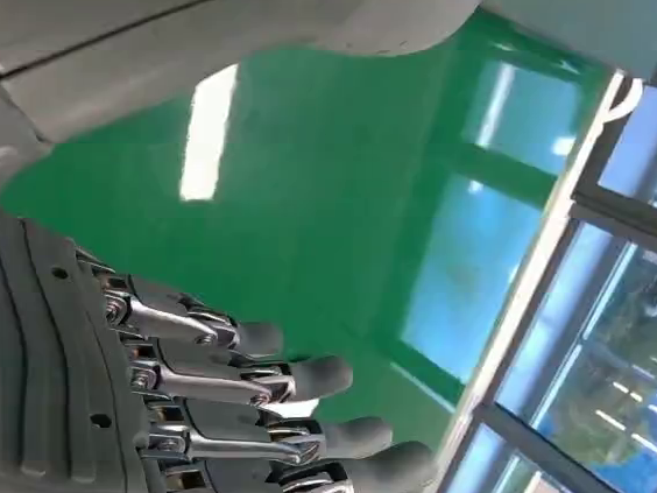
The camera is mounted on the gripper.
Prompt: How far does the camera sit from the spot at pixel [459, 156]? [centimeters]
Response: Roughly 48.9 cm.

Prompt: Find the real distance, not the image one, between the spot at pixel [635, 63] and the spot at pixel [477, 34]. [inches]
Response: Around 10.2 in, point to point.

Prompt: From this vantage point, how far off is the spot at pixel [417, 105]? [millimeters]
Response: Maybe 406 mm.

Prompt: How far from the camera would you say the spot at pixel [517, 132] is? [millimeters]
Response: Estimated at 549 mm.

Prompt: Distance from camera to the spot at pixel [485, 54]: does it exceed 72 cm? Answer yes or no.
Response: No

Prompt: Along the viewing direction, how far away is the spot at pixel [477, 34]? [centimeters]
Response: 41.3 cm, roughly.

